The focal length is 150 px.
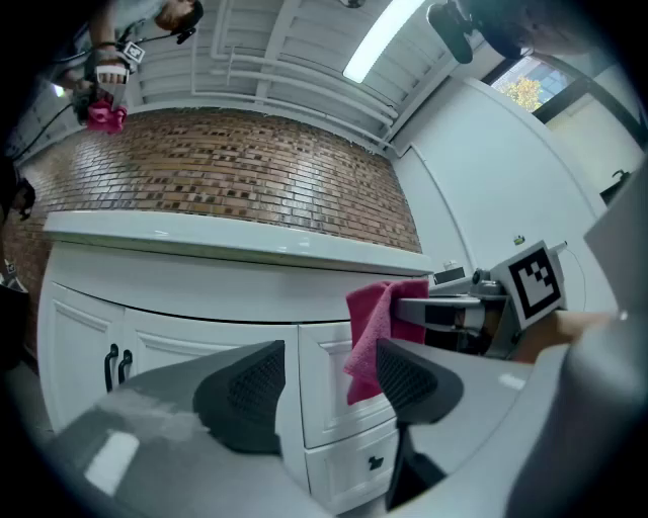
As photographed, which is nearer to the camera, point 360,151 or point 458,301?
point 458,301

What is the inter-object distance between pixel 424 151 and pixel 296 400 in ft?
6.614

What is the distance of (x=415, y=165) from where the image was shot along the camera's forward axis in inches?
52.98

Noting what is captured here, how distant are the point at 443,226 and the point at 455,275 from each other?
2.175ft

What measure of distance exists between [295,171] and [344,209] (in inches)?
17.87

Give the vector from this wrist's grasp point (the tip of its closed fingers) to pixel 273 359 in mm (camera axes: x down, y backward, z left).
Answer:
(4, 33, 39)

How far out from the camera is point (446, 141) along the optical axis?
1004mm

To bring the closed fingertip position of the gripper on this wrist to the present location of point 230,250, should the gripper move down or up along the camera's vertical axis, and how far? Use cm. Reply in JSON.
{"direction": "up", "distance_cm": 6.8}

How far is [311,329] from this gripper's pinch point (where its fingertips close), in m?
0.139

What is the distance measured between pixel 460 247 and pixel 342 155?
4.284 feet

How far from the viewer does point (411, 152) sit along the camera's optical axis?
1.388m

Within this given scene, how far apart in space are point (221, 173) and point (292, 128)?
879 mm

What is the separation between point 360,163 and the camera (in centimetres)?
137.2

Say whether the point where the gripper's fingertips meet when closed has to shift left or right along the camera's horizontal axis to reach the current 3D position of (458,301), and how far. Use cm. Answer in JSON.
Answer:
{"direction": "right", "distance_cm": 12.1}

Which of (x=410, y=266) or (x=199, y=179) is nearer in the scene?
(x=410, y=266)

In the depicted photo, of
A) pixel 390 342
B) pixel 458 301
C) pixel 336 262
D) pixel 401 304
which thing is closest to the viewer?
pixel 390 342

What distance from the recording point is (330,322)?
10.00 inches

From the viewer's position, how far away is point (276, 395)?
74mm

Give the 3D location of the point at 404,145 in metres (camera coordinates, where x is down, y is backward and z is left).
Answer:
(-1.392, -1.463, -0.934)

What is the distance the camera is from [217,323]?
18.4 centimetres

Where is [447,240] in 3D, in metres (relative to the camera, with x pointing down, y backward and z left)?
(-0.166, -1.053, -0.979)

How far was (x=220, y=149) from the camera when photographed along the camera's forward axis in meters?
0.811

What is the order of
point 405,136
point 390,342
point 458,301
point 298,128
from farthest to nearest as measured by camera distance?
point 405,136
point 298,128
point 458,301
point 390,342

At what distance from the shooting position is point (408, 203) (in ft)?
4.705

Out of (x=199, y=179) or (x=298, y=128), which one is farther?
(x=298, y=128)

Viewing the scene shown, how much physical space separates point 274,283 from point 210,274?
0.104m

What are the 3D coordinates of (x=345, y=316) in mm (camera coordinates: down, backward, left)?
(101, -266, -34)
